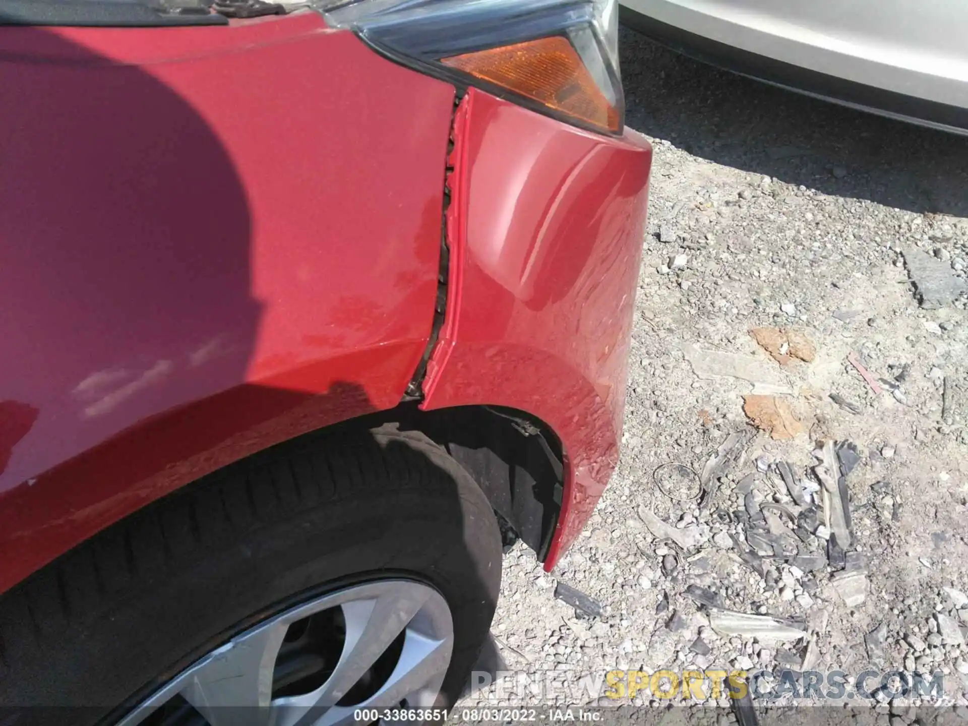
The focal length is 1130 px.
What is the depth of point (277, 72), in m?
0.928
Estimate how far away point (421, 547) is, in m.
1.070
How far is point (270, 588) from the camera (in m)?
0.975
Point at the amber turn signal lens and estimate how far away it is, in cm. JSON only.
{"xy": [543, 77], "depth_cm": 105.6}
